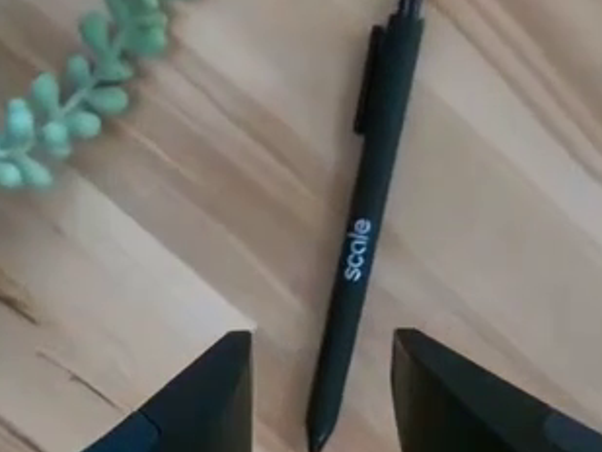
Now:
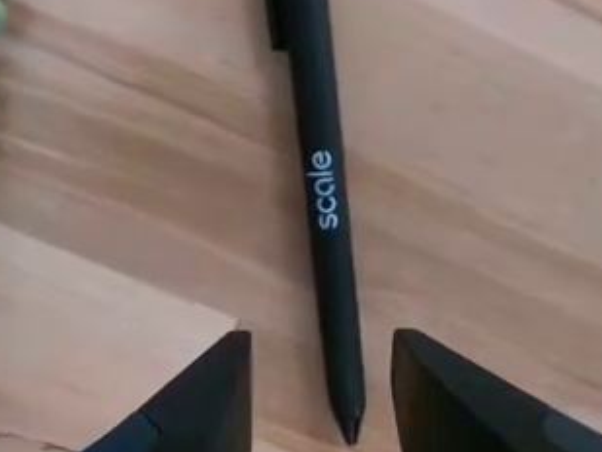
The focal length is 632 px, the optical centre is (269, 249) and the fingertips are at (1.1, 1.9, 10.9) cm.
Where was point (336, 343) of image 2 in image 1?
[327, 370]
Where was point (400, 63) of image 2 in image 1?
[445, 172]
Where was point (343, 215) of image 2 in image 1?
[366, 272]
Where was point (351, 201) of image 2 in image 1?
[374, 264]
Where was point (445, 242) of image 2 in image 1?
[436, 320]
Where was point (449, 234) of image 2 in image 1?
[440, 314]
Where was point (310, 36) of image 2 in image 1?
[384, 130]
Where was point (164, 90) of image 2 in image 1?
[260, 134]
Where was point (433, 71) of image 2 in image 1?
[468, 185]
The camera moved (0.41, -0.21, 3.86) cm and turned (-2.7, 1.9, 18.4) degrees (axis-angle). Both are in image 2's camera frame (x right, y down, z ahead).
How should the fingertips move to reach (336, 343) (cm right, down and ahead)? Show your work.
In image 1: (327, 370)
Lens distortion: small
Without the rotation = (327, 370) rotated by (2.7, -1.9, -18.4) degrees = (336, 319)
Parallax in y = 319 - 343 = -24 px
Pixels from centre = 319 - 249 = 70 px
Depth = (focal length · move down - pixels from centre · move ahead) / parallax = (632 · (-0.21) - 70 · 3.86) / (-24) = (-132.72 - 270.2) / (-24) = -402.92 / (-24) = 16.8 cm
Right of the camera = (x - centre x) · depth / focal length = (336 - 269) · 16.8 / 632 = 1.8 cm
Down from the camera = (y - centre y) · depth / focal length = (343 - 249) · 16.8 / 632 = 2.5 cm
Offset = (right, down, depth) - fingertips = (1.8, 2.5, 16.8) - (1.1, 1.9, 10.9) = (0.7, 0.6, 5.9) cm
Between the fingers? no
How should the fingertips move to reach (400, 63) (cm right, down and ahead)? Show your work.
In image 1: (445, 172)
Lens distortion: small
Without the rotation = (445, 172) rotated by (2.7, -1.9, -18.4) degrees = (386, 94)
Parallax in y = 94 - 63 = 31 px
Pixels from centre = 94 - 249 = -155 px
Depth = (focal length · move down - pixels from centre · move ahead) / parallax = (632 · (-0.21) - (-155) · 3.86) / 31 = (-132.72 - (-598.3)) / 31 = 465.58 / 31 = 15.0 cm
Right of the camera = (x - centre x) · depth / focal length = (400 - 269) · 15.0 / 632 = 3.1 cm
Down from the camera = (y - centre y) · depth / focal length = (63 - 249) · 15.0 / 632 = -4.4 cm
Offset = (right, down, depth) - fingertips = (3.1, -4.4, 15.0) - (1.1, 1.9, 10.9) = (2.0, -6.3, 4.1) cm
Between the fingers? no
